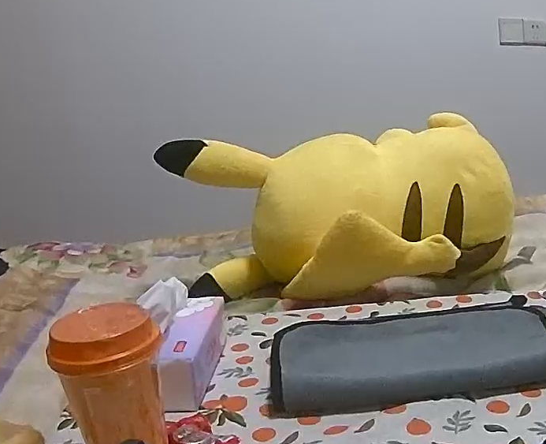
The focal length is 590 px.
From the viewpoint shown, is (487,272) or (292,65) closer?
(487,272)

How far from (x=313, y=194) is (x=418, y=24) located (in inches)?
48.46

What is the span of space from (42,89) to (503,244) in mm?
1610

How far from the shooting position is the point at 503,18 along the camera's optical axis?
1768 mm

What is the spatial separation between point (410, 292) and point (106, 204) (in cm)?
138.0

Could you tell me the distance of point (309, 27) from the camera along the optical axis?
1807 mm

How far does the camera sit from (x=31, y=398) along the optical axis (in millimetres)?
591

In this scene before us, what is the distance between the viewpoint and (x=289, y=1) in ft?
5.87

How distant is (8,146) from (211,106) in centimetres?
73.2

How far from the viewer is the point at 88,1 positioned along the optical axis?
1.79 m

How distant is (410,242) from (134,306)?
17.66 inches

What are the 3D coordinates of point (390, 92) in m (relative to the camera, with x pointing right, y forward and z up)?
(0.368, 1.845, 0.423)

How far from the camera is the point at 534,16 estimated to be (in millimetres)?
1758

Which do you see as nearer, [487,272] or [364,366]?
[364,366]

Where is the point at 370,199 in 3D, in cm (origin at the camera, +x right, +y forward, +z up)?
(13.3, 80.2, 3.2)

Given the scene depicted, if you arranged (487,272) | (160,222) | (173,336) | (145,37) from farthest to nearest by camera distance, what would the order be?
(160,222) > (145,37) > (487,272) > (173,336)

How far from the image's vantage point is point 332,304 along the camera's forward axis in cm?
78.9

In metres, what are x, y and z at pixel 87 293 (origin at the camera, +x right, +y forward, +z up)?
(-0.299, 0.909, -0.108)

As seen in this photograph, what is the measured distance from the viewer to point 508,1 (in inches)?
69.09

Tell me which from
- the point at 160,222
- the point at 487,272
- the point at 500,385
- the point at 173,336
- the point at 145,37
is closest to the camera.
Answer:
the point at 500,385

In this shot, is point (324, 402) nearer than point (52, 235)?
Yes

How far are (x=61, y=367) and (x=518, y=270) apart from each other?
70.6 centimetres

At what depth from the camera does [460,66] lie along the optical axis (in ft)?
5.95
